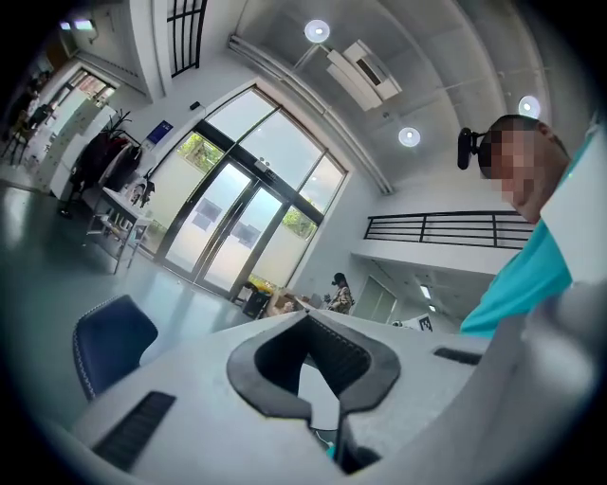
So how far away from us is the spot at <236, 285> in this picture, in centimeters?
about 268.7 centimeters
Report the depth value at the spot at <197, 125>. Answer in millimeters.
about 2050 millimeters
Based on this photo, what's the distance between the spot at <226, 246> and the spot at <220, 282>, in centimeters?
about 74.6 centimeters
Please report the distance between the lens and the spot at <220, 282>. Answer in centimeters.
about 256.8 centimeters
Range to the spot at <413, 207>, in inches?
about 123.6 inches
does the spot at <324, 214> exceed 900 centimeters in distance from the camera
no
